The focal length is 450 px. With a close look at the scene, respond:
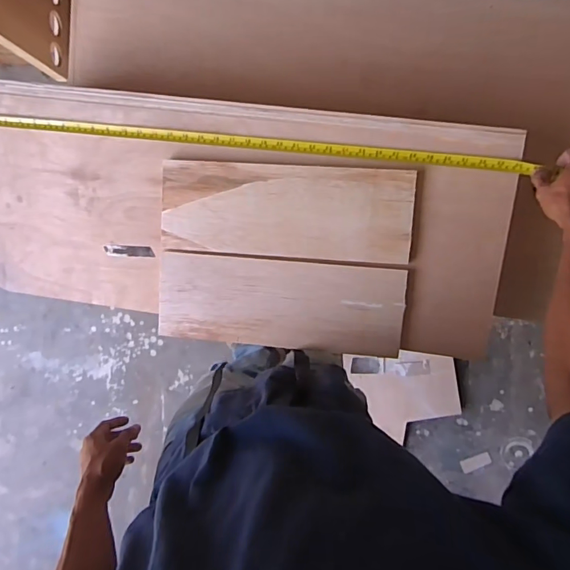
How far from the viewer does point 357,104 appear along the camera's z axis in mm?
889

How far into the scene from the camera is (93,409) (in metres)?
1.486

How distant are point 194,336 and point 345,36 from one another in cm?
60.8

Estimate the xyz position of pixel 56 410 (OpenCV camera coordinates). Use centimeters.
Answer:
(-76.2, 41.8, 150.4)

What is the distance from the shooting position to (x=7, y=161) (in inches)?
29.42

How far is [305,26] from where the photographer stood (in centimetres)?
82.9

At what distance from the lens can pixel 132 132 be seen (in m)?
0.722

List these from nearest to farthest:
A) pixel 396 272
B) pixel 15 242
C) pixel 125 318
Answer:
1. pixel 396 272
2. pixel 15 242
3. pixel 125 318

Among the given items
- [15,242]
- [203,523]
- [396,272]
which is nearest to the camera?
[203,523]

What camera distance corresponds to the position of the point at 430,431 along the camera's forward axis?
1368mm

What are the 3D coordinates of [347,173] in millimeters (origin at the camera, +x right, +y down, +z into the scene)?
(93, -166, 672)

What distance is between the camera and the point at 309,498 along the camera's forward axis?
0.353 meters

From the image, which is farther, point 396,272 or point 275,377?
point 396,272

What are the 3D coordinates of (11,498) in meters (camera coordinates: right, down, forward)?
(-0.941, 0.735, 1.552)

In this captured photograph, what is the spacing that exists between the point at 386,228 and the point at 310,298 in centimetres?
15.8

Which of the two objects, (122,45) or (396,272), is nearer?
(396,272)

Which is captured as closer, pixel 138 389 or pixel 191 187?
pixel 191 187

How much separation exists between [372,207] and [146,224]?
36.1cm

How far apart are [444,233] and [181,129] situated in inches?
17.40

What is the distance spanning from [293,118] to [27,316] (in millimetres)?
1228

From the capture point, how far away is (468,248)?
27.10 inches

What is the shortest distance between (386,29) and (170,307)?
2.036 feet

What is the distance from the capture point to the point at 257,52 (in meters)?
0.855
